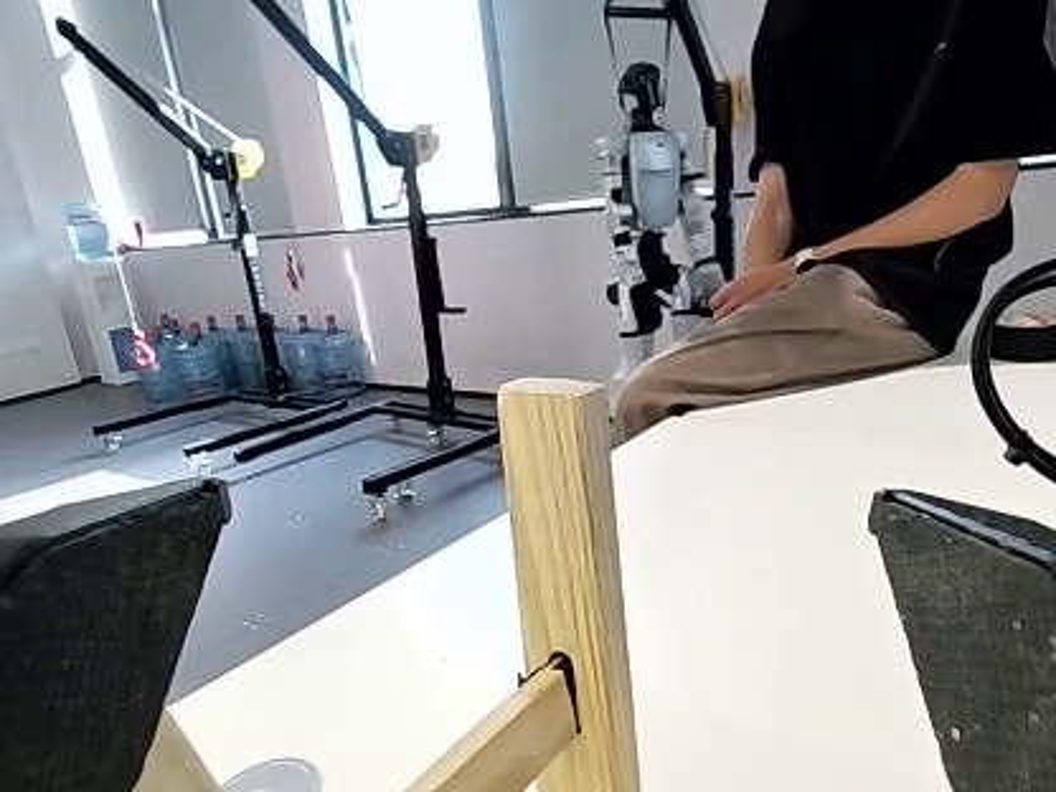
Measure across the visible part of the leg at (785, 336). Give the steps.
Actual size: about 35.5 cm
Endpoints: (633, 377), (890, 309)
Size in pixels = sqrt((890 - 633)^2 + (377 - 309)^2) = 266 px
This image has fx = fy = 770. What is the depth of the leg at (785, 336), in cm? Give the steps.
Depth = focal length * actual size / size in pixels = 770 * 35.5 / 266 = 102.8 cm
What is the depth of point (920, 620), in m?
0.087
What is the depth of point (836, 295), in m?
1.034
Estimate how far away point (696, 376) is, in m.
1.025
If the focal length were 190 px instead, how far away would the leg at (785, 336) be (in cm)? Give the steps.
Depth = focal length * actual size / size in pixels = 190 * 35.5 / 266 = 25.4 cm
